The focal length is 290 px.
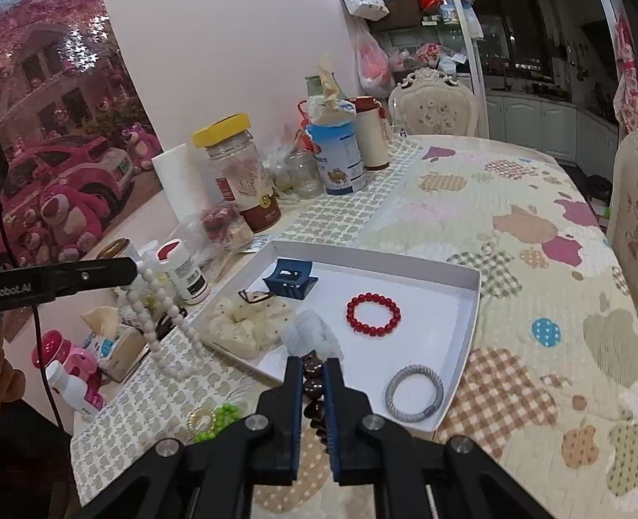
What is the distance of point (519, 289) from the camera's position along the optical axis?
30.5cm

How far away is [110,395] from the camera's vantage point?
33.1cm

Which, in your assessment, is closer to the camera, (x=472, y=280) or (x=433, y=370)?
(x=433, y=370)

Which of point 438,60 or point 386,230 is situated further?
point 438,60

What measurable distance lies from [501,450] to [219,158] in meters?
0.624

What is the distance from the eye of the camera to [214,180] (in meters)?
0.592

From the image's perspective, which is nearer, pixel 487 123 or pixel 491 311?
pixel 491 311

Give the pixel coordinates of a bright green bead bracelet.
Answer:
(218, 419)

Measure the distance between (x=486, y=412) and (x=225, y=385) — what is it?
11.40 inches

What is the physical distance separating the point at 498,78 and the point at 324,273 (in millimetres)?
3598

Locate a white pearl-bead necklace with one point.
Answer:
(166, 313)

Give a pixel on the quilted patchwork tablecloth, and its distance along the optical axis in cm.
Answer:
(532,271), 32.1 cm

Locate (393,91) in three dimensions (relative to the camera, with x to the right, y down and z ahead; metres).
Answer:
(0.390, -0.884, 1.283)

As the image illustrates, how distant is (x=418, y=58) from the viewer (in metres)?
1.252

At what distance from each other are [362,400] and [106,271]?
0.153 m

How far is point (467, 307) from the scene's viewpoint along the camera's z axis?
0.308m

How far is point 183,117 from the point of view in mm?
556

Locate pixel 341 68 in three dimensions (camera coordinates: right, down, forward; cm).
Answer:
(11.5, -90.5, 114.4)

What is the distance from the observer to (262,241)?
0.567 meters

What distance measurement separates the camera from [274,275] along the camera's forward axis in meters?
0.419
